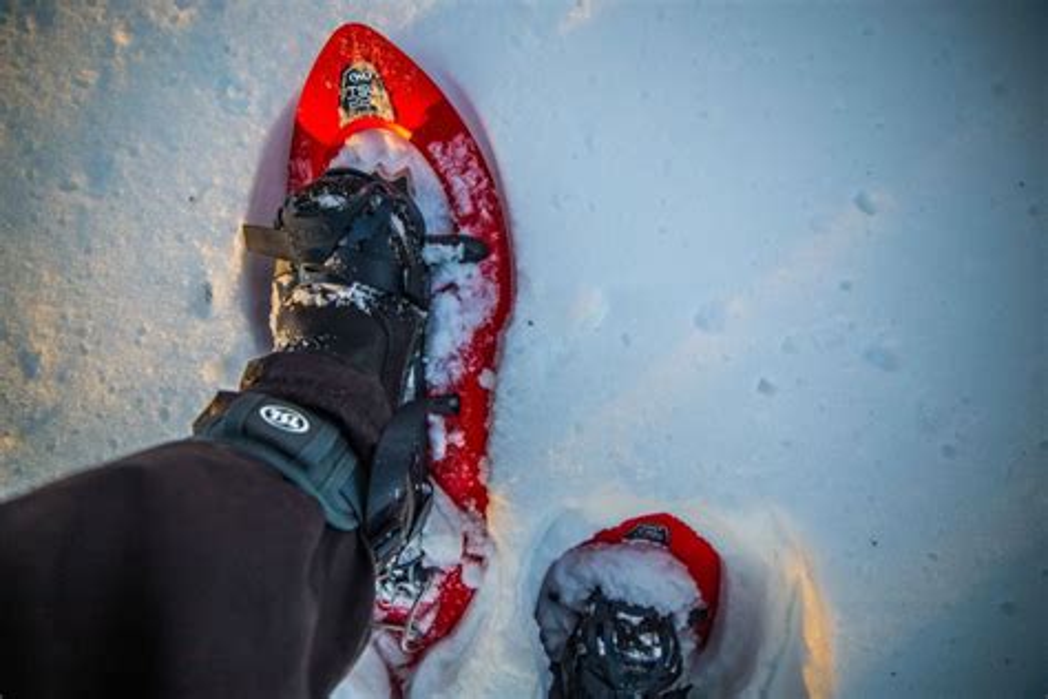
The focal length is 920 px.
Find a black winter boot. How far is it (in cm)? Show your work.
Pixel: (352, 277)
Opposite edges: (319, 180), (394, 408)
Size in pixels = √((394 - 319)² + (408 - 180)²) = 240 px
Real size ≈ 18.1 cm
Distance from the camera = focal length × real size / size in pixels = 920 × 18.1 / 240 = 69.4 cm
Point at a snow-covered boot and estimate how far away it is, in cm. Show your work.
Pixel: (359, 328)
Opposite edges: (341, 169), (381, 571)
Size in pixels = √((381 - 341)² + (571 - 169)²) = 404 px
Real size ≈ 29.5 cm
Distance from the camera = focal length × real size / size in pixels = 920 × 29.5 / 404 = 67.2 cm
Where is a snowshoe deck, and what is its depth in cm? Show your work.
Pixel: (478, 220)
Opposite edges: (390, 43), (460, 618)
Size in pixels = √((460 - 390)² + (618 - 43)²) = 579 px
Real size ≈ 47.3 cm
Distance from the camera = focal length × real size / size in pixels = 920 × 47.3 / 579 = 75.2 cm
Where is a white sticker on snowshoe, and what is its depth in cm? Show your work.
Pixel: (363, 94)
Opposite edges: (350, 67), (372, 116)
Size in pixels = √((372 - 350)² + (116 - 67)²) = 54 px
Real size ≈ 4.4 cm
Distance from the camera = focal length × real size / size in pixels = 920 × 4.4 / 54 = 75.0 cm
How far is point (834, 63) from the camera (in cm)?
71.9
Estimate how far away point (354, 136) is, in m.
0.772
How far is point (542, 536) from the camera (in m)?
0.750
